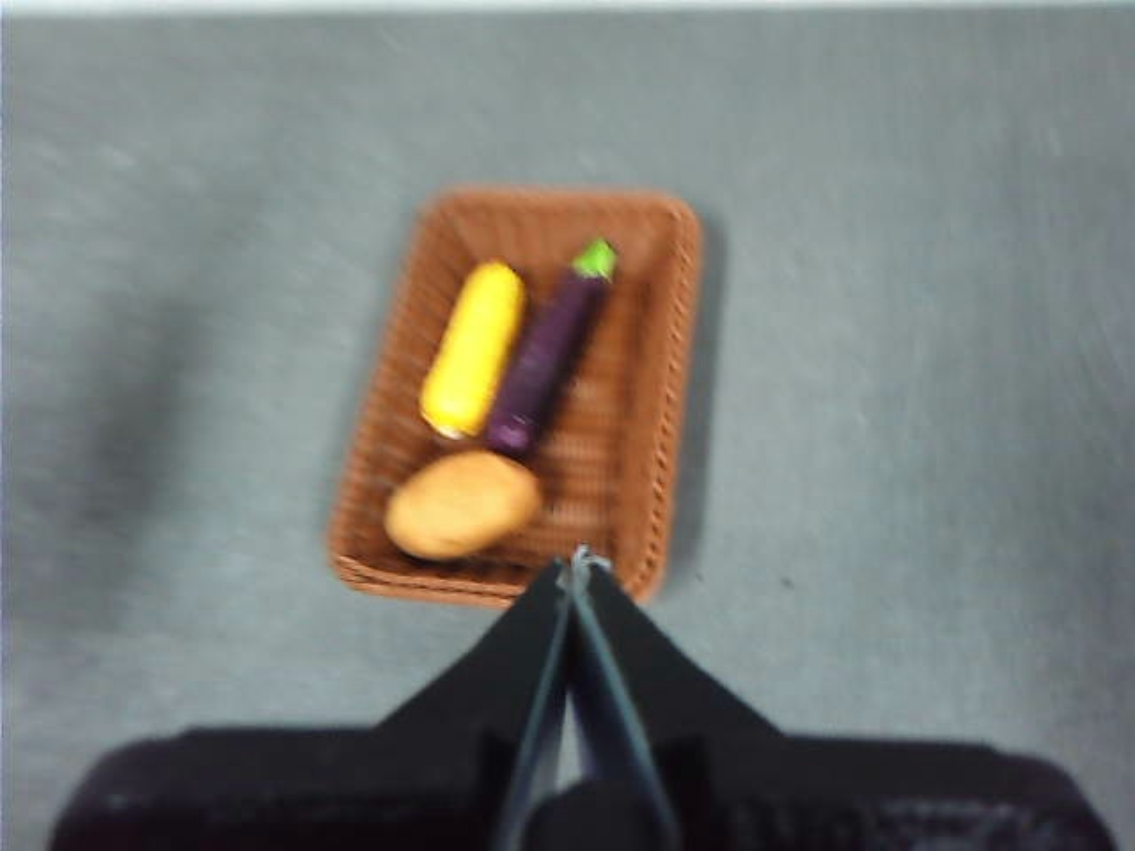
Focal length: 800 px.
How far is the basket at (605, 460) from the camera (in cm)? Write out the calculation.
Real size ≈ 19.9 cm
Edges: (373, 377), (682, 412)
Size in pixels = √((682 − 373)² + (412 − 377)²) = 311 px
Depth = focal length × real size ÷ size in pixels = 800 × 19.9 ÷ 311 = 51.2 cm
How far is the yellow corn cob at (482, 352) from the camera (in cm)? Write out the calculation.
Real size ≈ 4.5 cm
Edges: (444, 338), (506, 361)
Size in pixels = √((506 − 444)² + (361 − 338)²) = 66 px
Depth = focal length × real size ÷ size in pixels = 800 × 4.5 ÷ 66 = 54.5 cm
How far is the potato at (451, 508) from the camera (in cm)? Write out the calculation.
Real size ≈ 8.7 cm
Edges: (392, 538), (527, 471)
Size in pixels = √((527 − 392)² + (538 − 471)²) = 151 px
Depth = focal length × real size ÷ size in pixels = 800 × 8.7 ÷ 151 = 46.1 cm
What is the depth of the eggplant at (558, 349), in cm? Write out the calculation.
Real size ≈ 3.6 cm
Edges: (528, 335), (575, 358)
Size in pixels = √((575 − 528)² + (358 − 335)²) = 52 px
Depth = focal length × real size ÷ size in pixels = 800 × 3.6 ÷ 52 = 55.4 cm
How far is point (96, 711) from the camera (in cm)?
49.3
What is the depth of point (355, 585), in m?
0.460
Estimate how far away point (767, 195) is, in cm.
62.3
